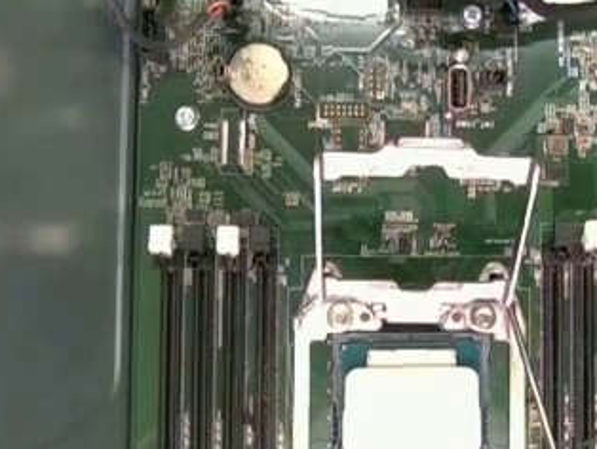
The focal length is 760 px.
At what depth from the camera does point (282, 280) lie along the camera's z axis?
254 millimetres

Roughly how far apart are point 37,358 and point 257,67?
11.2 centimetres

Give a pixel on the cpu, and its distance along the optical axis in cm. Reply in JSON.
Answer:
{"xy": [407, 429], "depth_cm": 24.1}

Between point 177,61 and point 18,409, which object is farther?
point 177,61

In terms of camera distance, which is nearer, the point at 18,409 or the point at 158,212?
the point at 18,409

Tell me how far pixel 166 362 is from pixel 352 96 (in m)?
0.106

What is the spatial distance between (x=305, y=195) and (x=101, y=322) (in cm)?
7.4

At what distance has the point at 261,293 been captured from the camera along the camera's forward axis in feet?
0.822

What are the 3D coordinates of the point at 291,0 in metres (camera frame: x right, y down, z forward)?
(-0.002, -0.076, 0.255)

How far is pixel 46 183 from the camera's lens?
19.6 centimetres

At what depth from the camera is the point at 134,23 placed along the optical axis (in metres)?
0.255

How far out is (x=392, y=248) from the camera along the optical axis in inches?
9.88

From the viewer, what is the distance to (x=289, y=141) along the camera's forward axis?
25.4 centimetres

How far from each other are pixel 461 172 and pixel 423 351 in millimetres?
60

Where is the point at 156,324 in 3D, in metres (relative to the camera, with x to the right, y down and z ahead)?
(-0.046, 0.033, 0.257)

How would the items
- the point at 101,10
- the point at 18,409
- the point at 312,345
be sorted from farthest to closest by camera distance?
the point at 312,345
the point at 101,10
the point at 18,409

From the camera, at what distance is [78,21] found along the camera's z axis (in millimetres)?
215

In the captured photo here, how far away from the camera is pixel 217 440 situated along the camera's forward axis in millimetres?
253
